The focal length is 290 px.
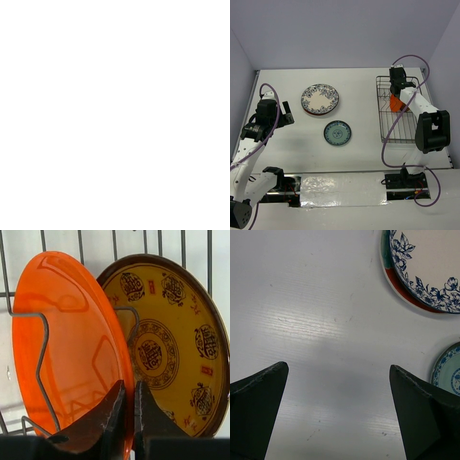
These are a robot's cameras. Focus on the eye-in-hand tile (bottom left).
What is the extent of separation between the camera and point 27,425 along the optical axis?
25.8 cm

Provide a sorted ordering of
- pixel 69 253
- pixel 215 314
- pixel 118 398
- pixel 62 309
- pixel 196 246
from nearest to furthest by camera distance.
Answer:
1. pixel 118 398
2. pixel 215 314
3. pixel 62 309
4. pixel 69 253
5. pixel 196 246

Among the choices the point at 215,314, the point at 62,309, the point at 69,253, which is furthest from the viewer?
the point at 69,253

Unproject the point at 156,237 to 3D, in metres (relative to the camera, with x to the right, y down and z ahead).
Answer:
(0.043, -0.111, 0.291)

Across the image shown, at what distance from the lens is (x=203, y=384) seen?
0.617 feet

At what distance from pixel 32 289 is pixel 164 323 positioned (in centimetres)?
9.7

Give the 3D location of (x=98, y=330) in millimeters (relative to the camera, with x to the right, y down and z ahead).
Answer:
(-9, -8, 165)

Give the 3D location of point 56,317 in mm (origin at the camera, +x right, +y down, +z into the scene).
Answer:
(-39, -18, 194)

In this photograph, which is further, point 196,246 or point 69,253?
point 196,246

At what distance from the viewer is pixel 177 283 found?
0.619ft

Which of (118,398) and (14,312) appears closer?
(118,398)

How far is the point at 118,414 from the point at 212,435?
0.330ft

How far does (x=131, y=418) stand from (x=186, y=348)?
4.56 inches

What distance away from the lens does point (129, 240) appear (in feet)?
0.920

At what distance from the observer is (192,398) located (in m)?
0.198

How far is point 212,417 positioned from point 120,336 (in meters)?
0.091

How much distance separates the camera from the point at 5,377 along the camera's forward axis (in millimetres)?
250

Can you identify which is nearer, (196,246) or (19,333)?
(19,333)

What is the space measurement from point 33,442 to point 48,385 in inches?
7.30

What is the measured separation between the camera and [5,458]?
0.033m

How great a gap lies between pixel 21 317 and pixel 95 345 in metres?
0.084

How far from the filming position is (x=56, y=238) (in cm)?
25.5

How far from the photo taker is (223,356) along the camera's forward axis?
0.555 ft
